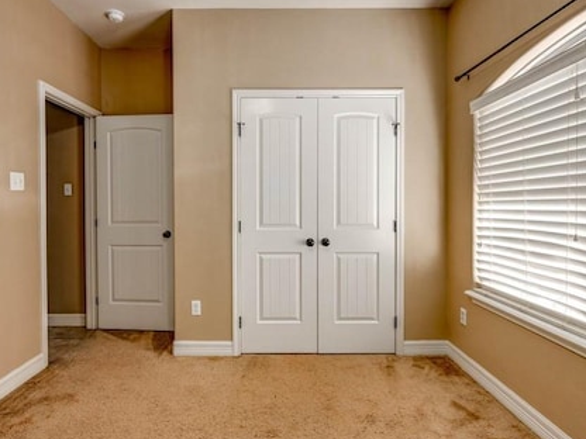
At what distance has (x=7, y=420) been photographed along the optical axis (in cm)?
205

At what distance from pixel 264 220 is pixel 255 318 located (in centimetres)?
77

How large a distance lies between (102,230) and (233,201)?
1.44m

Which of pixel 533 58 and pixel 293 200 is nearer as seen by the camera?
pixel 533 58

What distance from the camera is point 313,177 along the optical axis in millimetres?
2973

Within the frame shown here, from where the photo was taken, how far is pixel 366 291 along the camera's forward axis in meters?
3.06

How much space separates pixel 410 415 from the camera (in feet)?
7.29

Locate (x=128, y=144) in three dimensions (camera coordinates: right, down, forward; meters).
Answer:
(-1.51, -0.69, 3.45)

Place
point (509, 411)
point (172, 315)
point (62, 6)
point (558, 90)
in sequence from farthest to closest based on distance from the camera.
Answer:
point (172, 315), point (62, 6), point (509, 411), point (558, 90)

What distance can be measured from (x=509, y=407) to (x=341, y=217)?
5.07 ft

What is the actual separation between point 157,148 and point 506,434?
3.20 meters

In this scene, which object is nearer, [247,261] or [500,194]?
[500,194]

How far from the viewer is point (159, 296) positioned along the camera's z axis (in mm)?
3524

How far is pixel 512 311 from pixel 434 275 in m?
0.88

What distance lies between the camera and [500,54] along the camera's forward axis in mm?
2320

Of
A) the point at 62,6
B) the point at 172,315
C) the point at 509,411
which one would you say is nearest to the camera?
the point at 509,411

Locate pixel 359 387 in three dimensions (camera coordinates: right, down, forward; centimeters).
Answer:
(42, 107, 255)

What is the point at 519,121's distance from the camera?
218 centimetres

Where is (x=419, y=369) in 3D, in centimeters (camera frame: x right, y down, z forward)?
(88, 105, 283)

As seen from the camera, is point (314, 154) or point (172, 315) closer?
point (314, 154)

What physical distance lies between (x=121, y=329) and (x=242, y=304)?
1357 millimetres

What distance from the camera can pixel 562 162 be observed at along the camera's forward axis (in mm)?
1892

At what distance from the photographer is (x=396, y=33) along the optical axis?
2.97 m
